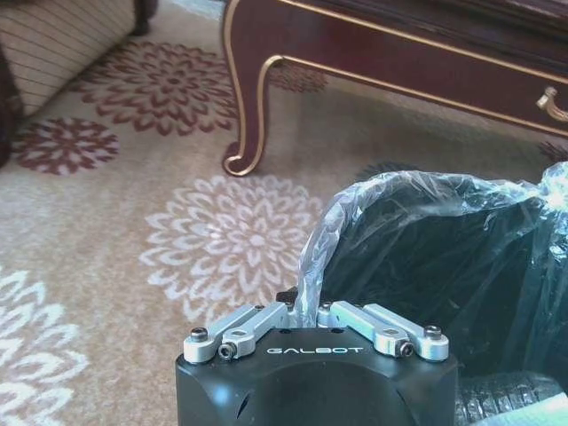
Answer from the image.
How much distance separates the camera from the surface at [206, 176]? The distance between the lens and the surface at [206, 176] is 83.9 cm.
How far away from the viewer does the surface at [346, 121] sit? The camera sees the surface at [346, 121] at a depth of 118.2 cm.
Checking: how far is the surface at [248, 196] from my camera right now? Relative to the camera, the surface at [248, 196] sits at a depth of 82.3 cm.
